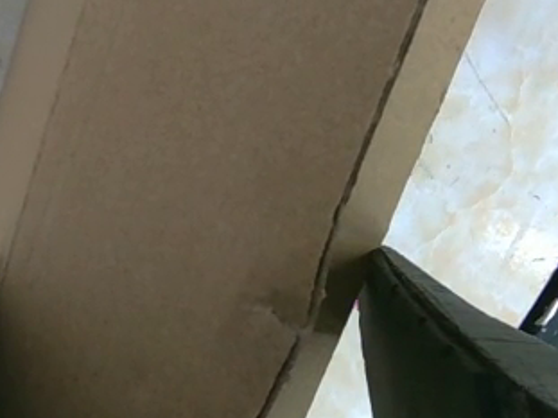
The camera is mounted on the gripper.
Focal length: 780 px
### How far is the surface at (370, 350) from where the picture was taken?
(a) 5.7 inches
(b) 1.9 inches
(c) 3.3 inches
(a) 5.7 inches

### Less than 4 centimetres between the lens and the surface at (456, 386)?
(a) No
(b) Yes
(a) No

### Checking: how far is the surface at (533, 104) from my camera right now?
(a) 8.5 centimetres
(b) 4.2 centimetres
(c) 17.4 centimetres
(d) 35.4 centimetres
(d) 35.4 centimetres

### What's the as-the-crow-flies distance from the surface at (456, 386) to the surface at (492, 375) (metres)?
0.010 metres.

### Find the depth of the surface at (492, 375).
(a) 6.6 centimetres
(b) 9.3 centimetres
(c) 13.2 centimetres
(b) 9.3 centimetres

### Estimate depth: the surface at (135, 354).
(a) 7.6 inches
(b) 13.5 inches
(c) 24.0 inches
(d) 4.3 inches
(d) 4.3 inches

